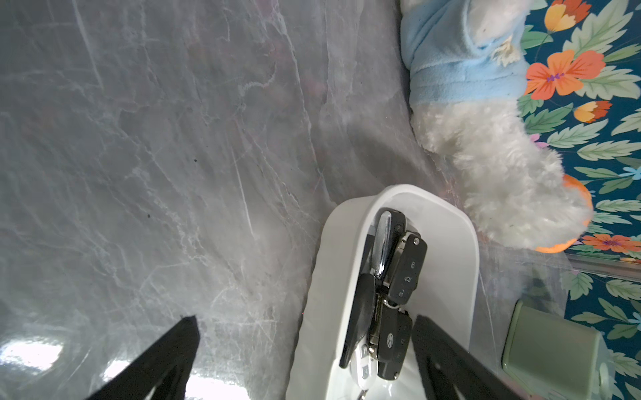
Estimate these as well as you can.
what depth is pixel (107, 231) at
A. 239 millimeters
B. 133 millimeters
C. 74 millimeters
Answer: B
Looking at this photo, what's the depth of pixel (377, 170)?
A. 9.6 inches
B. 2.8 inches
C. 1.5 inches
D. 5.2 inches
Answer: A
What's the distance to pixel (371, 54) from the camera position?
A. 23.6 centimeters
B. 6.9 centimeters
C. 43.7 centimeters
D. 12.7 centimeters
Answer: A
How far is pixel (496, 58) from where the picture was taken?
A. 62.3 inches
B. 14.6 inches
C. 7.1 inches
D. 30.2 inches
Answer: C
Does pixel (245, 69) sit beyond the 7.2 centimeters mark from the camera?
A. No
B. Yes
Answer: B
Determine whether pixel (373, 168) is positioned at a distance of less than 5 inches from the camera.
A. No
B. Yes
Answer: A
